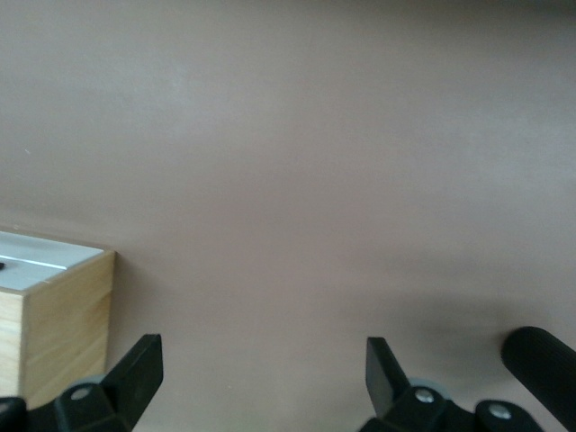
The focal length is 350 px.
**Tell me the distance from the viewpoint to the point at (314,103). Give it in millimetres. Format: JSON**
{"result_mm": 560}

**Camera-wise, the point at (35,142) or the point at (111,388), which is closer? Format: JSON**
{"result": "point at (111,388)"}

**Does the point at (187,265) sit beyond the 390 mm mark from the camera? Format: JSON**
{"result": true}

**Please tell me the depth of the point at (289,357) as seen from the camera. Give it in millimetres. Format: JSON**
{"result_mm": 637}

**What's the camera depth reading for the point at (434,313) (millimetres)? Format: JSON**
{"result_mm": 613}

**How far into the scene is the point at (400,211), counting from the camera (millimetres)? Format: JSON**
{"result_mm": 585}

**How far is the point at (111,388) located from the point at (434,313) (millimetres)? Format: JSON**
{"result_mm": 601}

